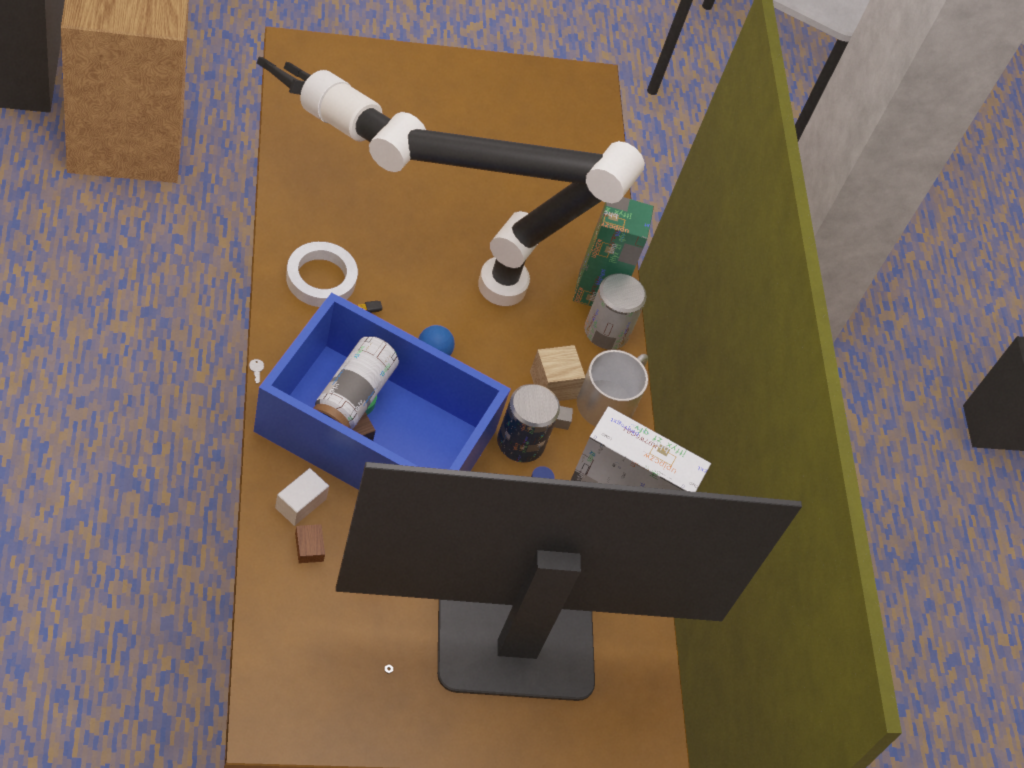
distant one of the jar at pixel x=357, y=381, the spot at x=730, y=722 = spot at x=730, y=722
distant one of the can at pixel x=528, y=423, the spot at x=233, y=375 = spot at x=233, y=375
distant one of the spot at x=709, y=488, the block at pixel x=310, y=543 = spot at x=709, y=488
